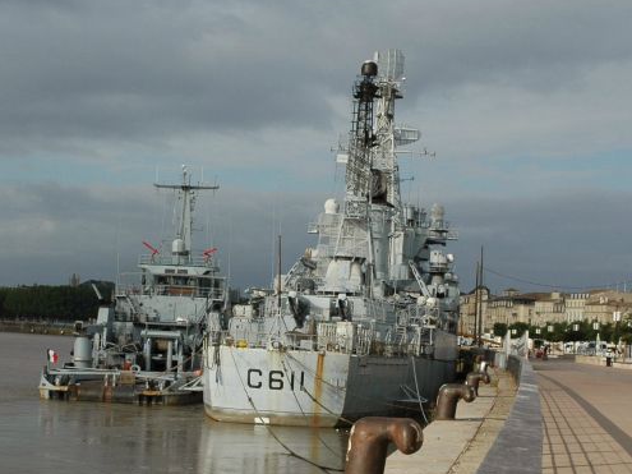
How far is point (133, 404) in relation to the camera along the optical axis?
45.8 meters

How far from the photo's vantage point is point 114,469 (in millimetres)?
25014

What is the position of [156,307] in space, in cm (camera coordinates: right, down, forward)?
(-755, 334, 5574)

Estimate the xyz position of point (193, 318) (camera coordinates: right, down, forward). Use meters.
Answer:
(-5.81, 3.88, 55.73)

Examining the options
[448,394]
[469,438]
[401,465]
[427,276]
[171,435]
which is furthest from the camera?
[427,276]

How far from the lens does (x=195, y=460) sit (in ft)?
88.7

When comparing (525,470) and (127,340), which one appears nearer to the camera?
(525,470)

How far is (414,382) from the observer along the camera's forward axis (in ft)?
132

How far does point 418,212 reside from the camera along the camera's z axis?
57.8m

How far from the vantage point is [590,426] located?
1927 centimetres

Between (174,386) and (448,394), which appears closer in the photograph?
(448,394)

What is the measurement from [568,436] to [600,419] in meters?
4.19

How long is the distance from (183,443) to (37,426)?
23.5 ft

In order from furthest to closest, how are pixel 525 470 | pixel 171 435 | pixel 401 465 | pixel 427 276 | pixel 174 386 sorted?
pixel 427 276, pixel 174 386, pixel 171 435, pixel 401 465, pixel 525 470

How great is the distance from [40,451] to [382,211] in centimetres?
2353

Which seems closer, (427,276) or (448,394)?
(448,394)

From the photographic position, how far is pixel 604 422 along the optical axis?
2022 cm

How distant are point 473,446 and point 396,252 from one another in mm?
37539

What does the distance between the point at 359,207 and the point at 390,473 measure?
34199 mm

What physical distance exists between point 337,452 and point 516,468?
2441cm

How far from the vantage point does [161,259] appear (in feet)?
189

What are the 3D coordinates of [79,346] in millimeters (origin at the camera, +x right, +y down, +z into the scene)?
(-10444, 4869, 52068)

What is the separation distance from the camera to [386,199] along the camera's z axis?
51848 millimetres
